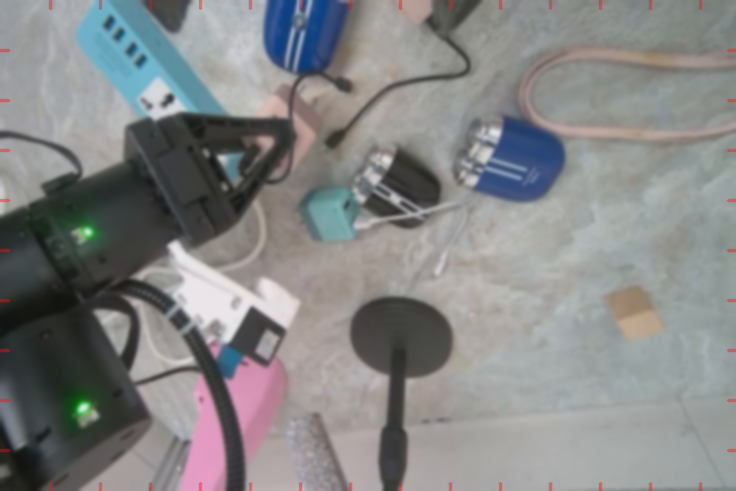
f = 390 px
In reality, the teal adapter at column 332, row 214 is 5.5 centimetres wide.
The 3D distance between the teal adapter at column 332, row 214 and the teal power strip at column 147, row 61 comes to 19.1 centimetres.
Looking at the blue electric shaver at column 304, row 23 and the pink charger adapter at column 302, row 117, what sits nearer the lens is the blue electric shaver.
